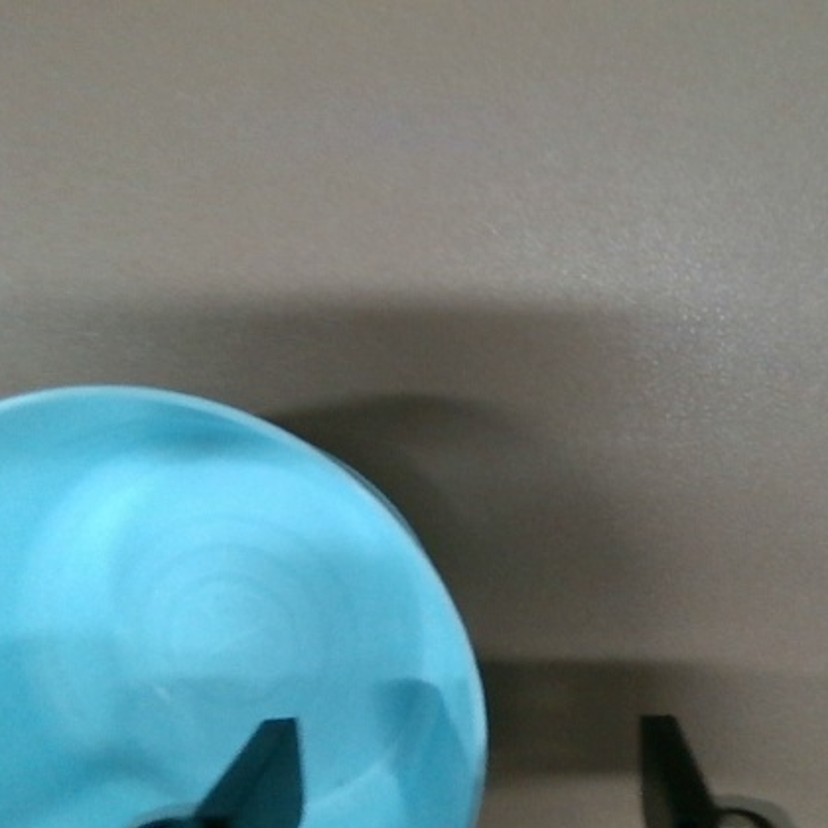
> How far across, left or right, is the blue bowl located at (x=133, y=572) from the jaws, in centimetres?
Left 7.5cm
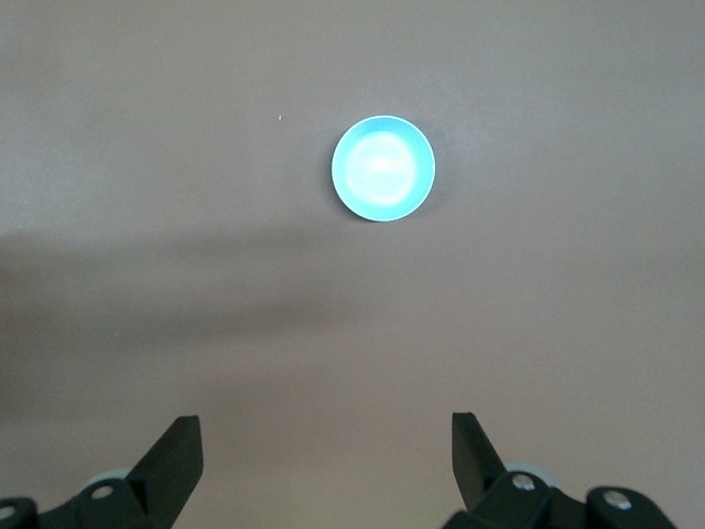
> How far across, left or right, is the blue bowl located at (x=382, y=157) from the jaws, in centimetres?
Right 4.8cm
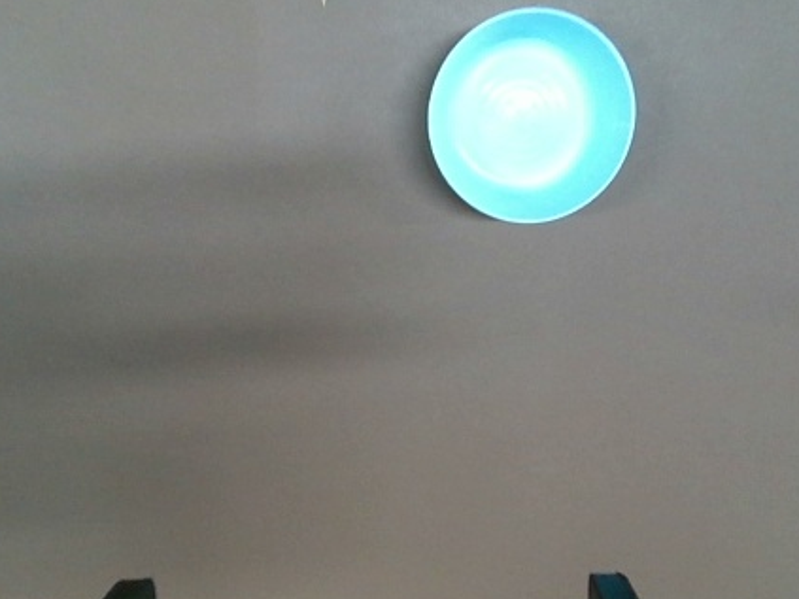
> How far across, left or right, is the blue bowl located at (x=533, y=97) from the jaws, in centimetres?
Right 8.2cm
